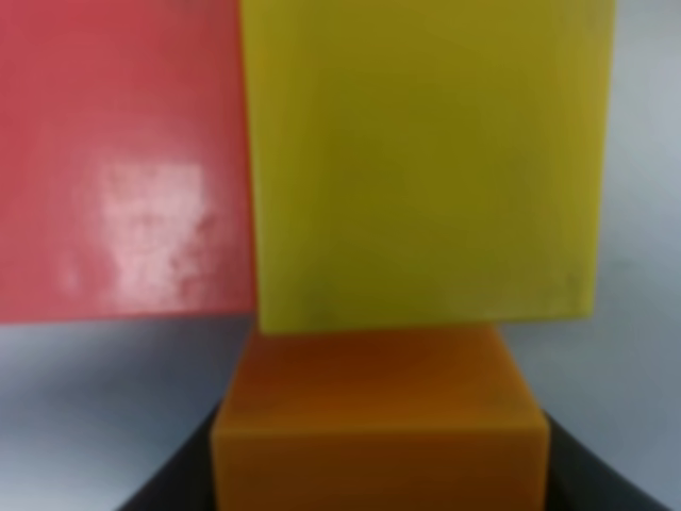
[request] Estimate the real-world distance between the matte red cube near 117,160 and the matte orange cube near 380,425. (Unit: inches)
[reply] 1.9 inches
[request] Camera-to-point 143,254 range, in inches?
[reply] 3.4 inches
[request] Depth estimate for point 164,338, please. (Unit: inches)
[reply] 4.5 inches
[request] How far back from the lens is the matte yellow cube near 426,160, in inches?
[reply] 3.0 inches
